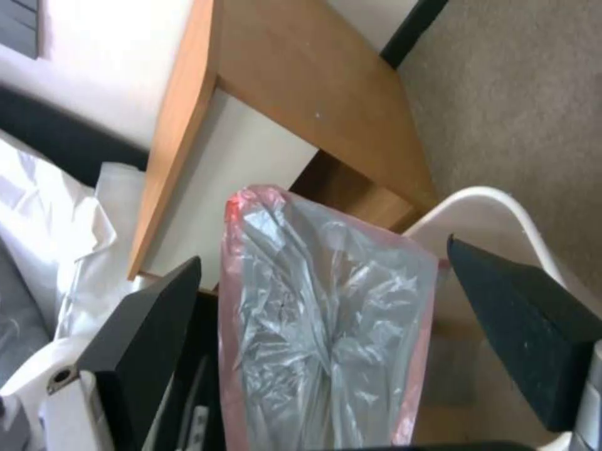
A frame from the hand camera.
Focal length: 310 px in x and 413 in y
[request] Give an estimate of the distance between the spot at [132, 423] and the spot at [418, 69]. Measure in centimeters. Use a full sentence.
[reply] The distance of the spot at [132, 423] from the spot at [418, 69] is about 72.2 centimeters.
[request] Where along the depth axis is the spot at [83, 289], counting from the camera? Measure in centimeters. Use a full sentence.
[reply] The spot at [83, 289] has a depth from the camera of 62.3 centimeters.
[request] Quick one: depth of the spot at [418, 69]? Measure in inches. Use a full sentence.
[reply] The spot at [418, 69] has a depth from the camera of 26.1 inches.
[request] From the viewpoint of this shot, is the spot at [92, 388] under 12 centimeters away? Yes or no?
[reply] Yes
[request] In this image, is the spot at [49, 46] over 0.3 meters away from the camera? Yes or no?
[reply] Yes
